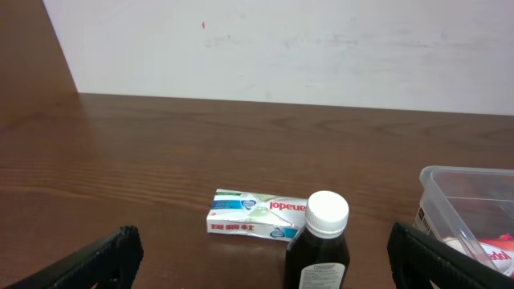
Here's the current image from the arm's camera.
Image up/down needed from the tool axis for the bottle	down
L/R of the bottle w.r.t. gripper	right
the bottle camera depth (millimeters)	192
